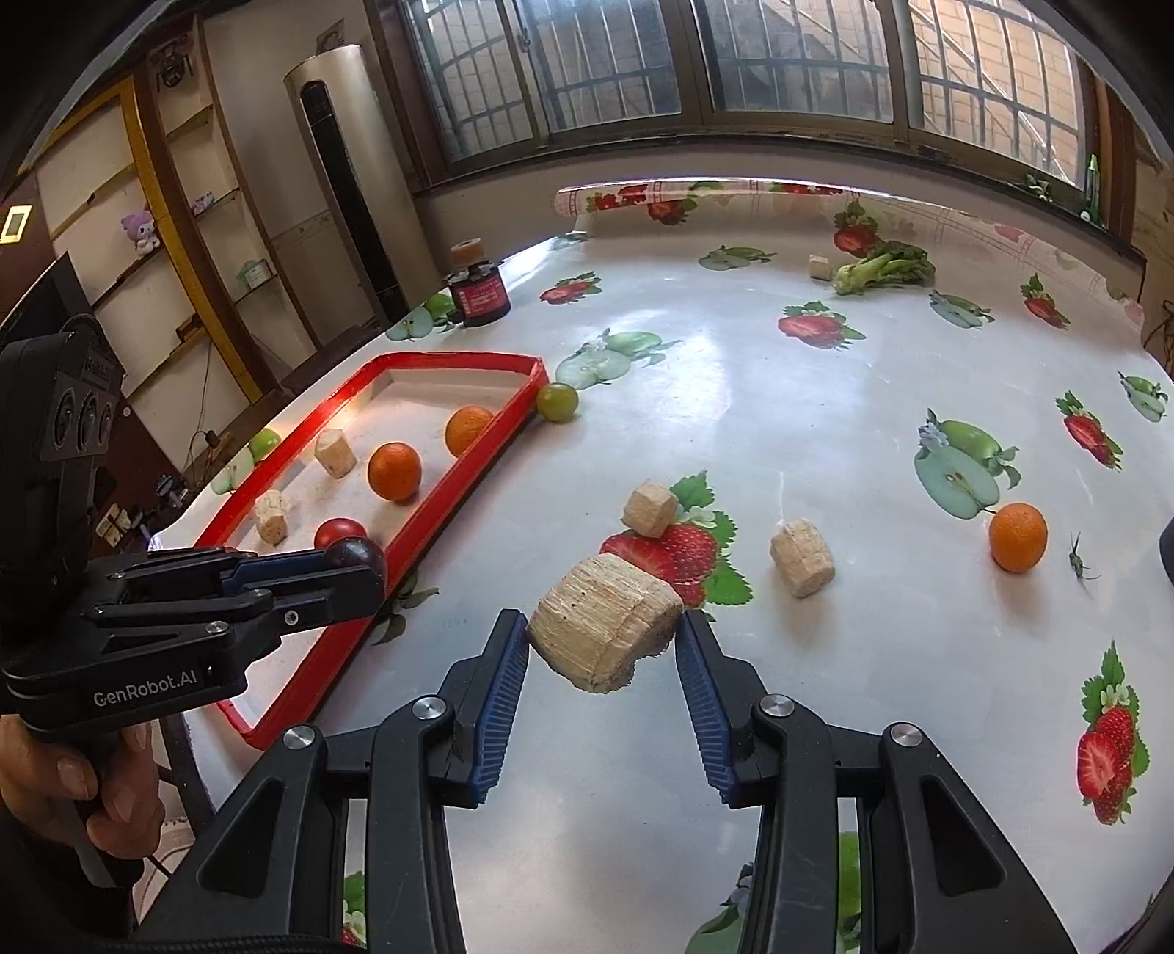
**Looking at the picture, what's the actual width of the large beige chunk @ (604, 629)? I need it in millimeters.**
I'd estimate 35 millimeters.

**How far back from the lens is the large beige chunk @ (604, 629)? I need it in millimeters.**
105 millimeters.

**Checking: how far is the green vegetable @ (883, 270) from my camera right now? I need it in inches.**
13.8 inches from the camera.

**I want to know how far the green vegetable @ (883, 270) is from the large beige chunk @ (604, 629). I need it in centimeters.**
Approximately 46.9 centimeters.

